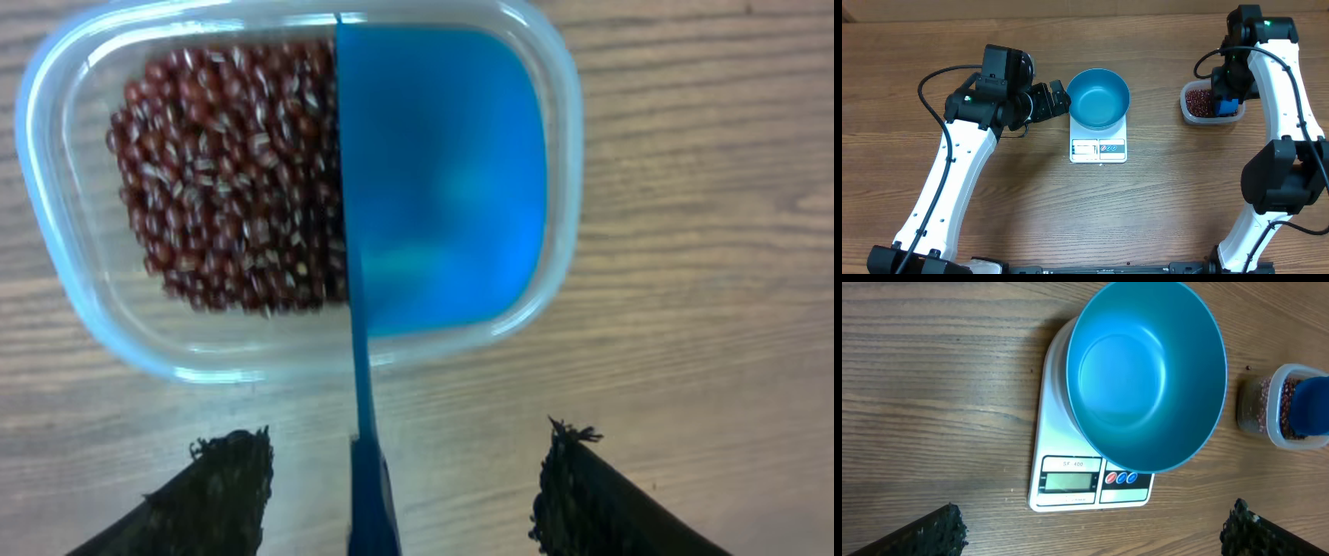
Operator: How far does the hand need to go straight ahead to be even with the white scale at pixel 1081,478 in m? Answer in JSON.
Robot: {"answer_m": 0.175}
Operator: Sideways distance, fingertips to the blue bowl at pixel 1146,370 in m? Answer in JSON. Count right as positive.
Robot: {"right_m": 0.051}
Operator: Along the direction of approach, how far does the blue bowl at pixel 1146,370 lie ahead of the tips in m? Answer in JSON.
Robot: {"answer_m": 0.228}
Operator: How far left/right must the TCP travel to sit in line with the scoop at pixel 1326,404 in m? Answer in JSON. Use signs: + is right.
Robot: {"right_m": 0.318}
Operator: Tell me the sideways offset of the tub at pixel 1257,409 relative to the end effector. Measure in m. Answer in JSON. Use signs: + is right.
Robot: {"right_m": 0.225}
